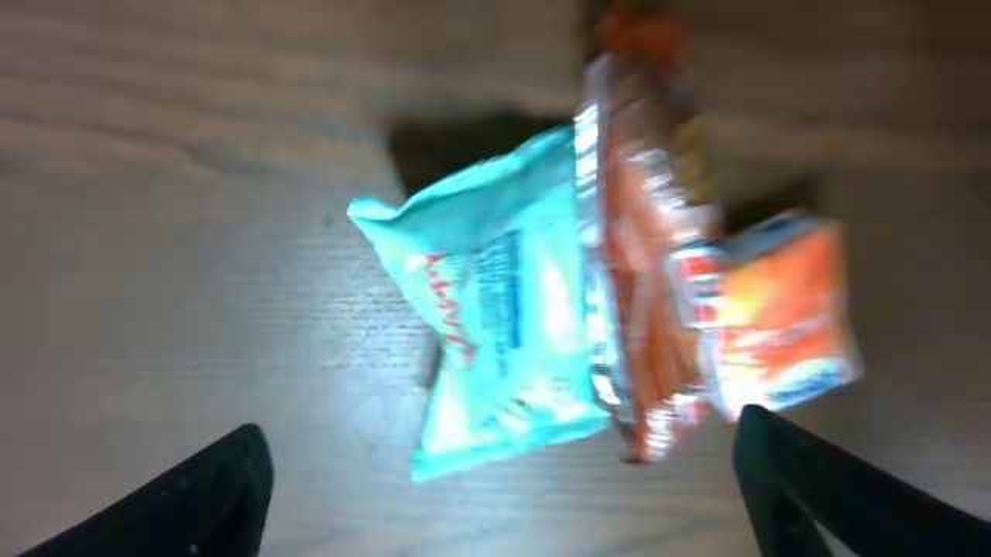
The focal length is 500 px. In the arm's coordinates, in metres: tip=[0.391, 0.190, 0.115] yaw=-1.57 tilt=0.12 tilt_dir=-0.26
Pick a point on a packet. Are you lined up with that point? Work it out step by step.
Packet: pixel (476, 246)
Where the gripper would land: (484, 306)
Error right in the image ≈ -0.002 m
Error up in the image ≈ 0.021 m
Image right, in the arm's axes = (cos(yaw), sin(yaw)) = (cos(-1.57), sin(-1.57)) = (0.001, -1.000)
Image up, in the arm's axes = (-sin(yaw), cos(yaw)) = (1.000, 0.001)
Move = error right · image right + error up · image up = -0.002 · (0.001, -1.000) + 0.021 · (1.000, 0.001) = (0.021, 0.002) m
Target = tip + move = (0.391, 0.190) + (0.021, 0.002) = (0.412, 0.192) m
Distance to move = √(0.021² + 0.002²) = 0.021 m
Lined up (within 0.02 m)? 0.021 ≥ 0.02, so no
